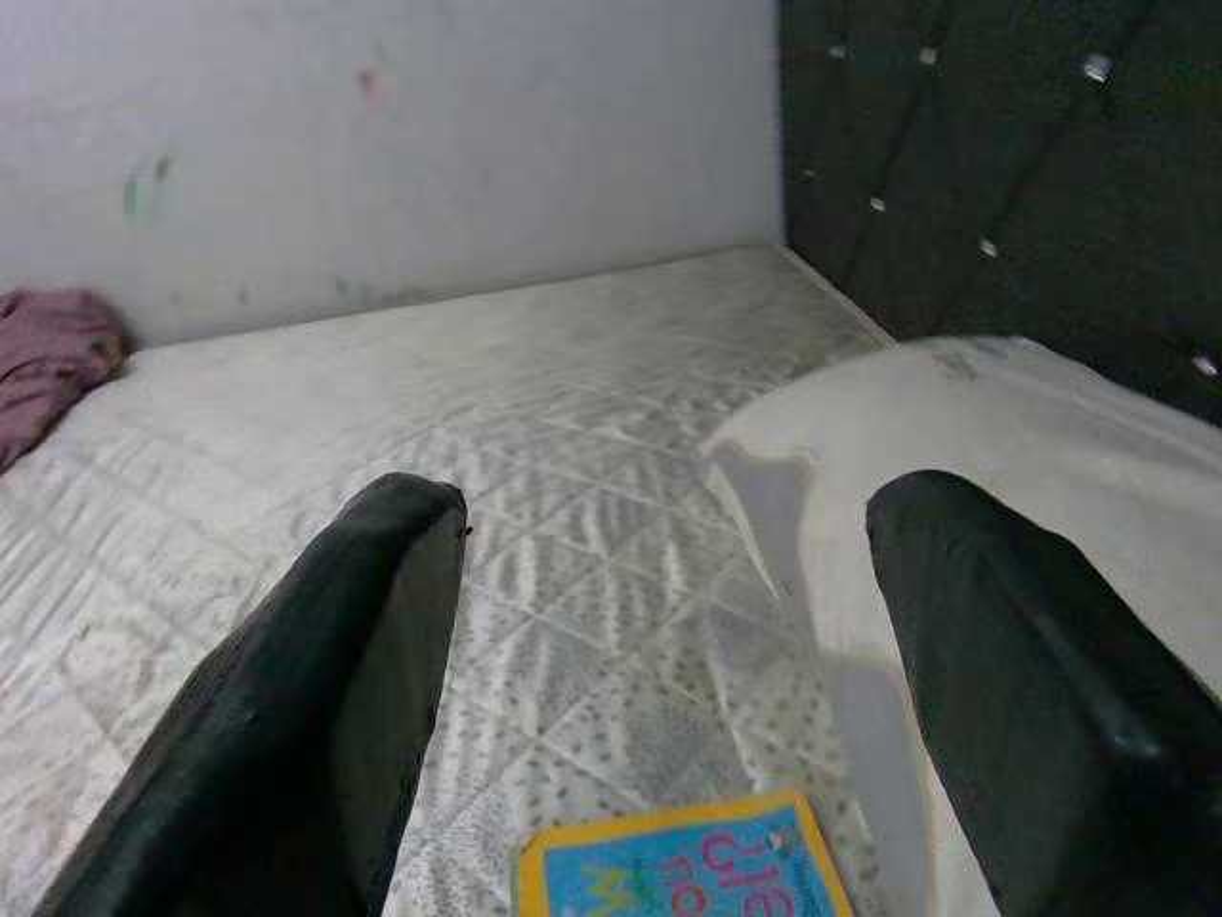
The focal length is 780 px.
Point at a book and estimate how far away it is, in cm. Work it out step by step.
Pixel: (688, 872)
Edge pixels: (520, 853), (829, 853)
Size in pixels = 829 − 520 = 309 px
Actual size ≈ 19.2 cm
Depth = focal length × actual size ÷ size in pixels = 780 × 19.2 ÷ 309 = 48.5 cm
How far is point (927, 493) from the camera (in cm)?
9.2
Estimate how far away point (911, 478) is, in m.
0.10
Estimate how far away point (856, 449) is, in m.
0.57
